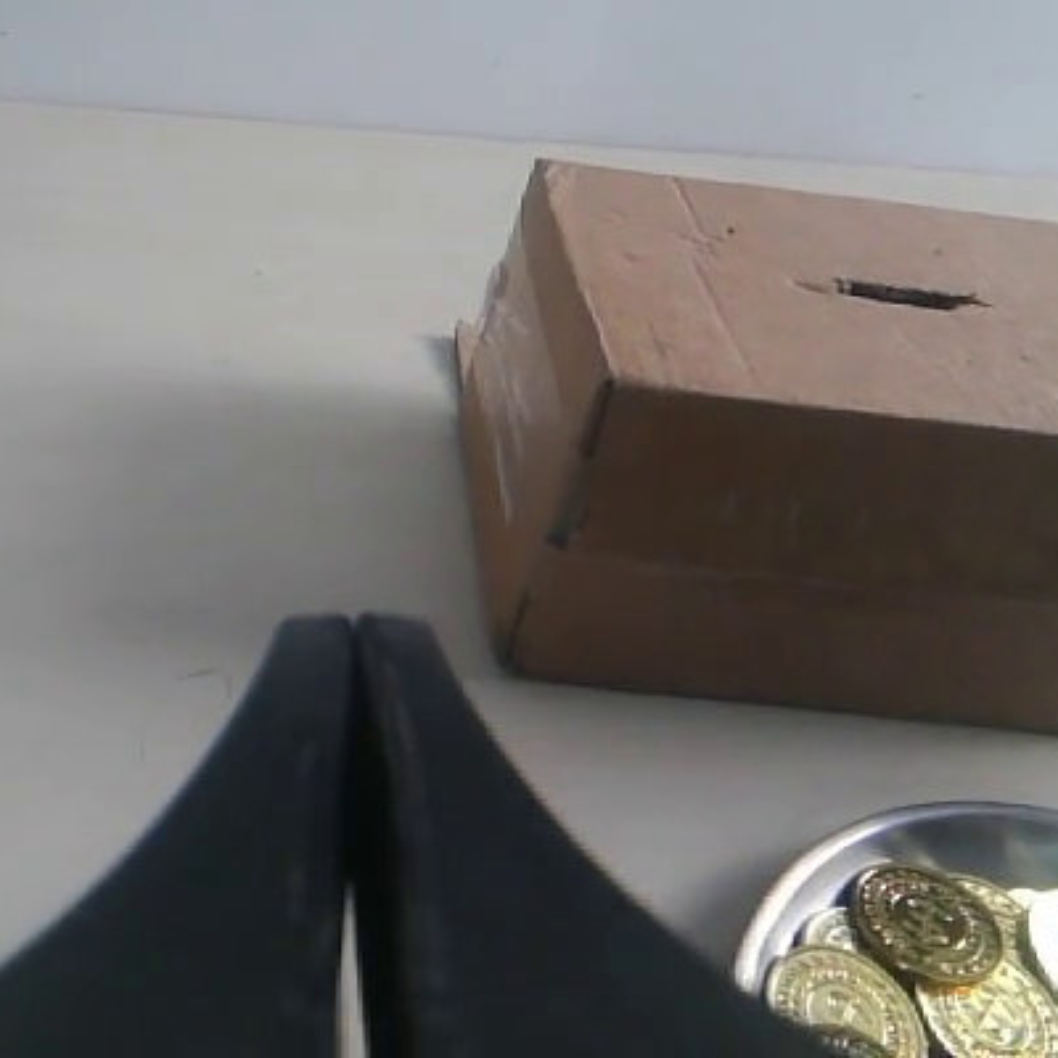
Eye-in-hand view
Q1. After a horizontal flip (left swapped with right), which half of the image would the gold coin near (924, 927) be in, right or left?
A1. Left.

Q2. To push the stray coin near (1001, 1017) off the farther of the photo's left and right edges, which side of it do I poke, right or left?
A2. Right.

